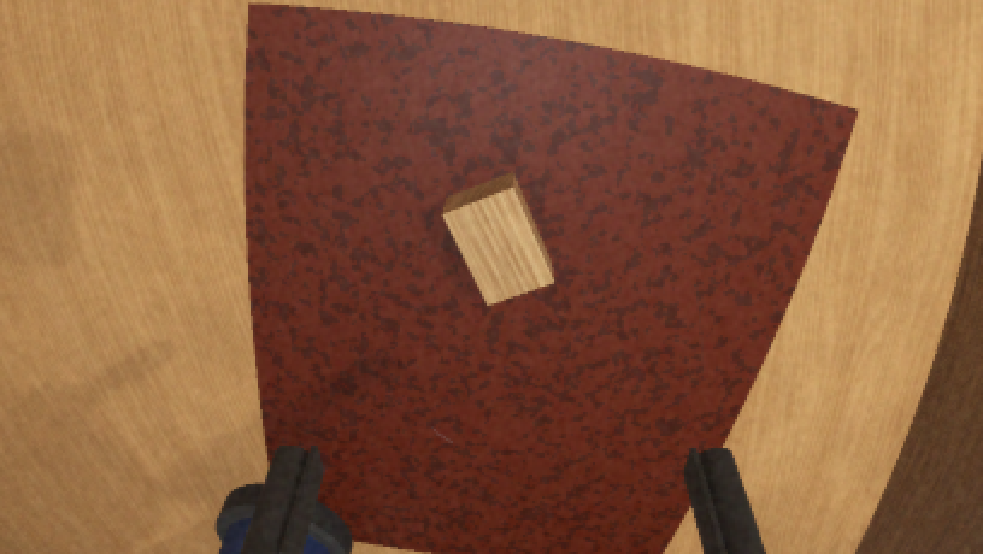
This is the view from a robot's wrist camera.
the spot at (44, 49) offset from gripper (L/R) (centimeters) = left: 21
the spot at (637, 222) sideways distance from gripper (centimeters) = right: 6
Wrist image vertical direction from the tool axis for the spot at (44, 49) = up
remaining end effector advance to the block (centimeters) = 12
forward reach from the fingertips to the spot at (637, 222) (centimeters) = 13
